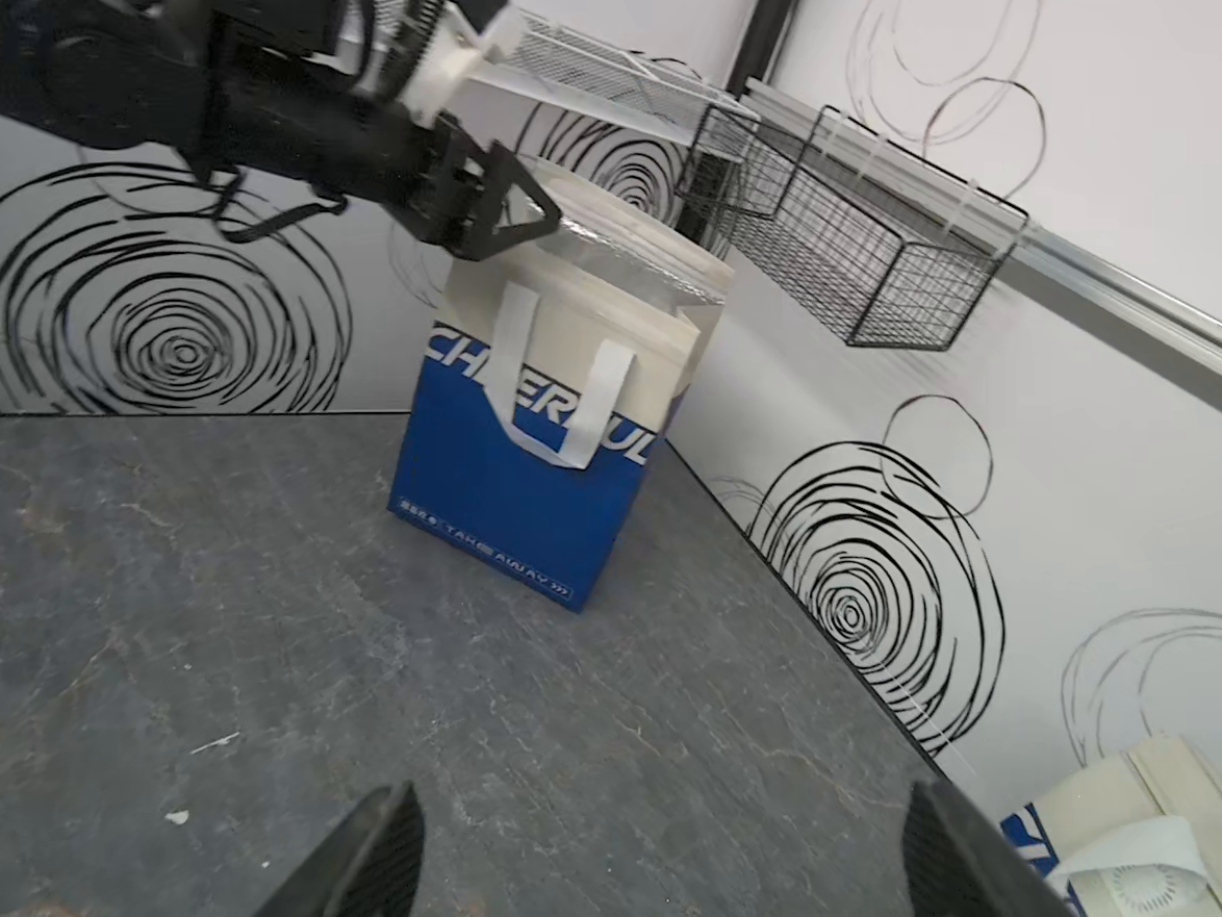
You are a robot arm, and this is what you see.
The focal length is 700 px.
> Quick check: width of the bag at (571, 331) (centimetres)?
I'd put it at 20 centimetres.
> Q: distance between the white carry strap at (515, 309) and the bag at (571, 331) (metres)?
Roughly 0.04 metres.
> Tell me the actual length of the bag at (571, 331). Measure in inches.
I'd put the bag at (571, 331) at 12 inches.
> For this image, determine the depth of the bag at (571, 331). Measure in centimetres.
The bag at (571, 331) sits about 54 centimetres away.
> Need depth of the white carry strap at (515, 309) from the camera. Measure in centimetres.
It's roughly 53 centimetres from the lens.
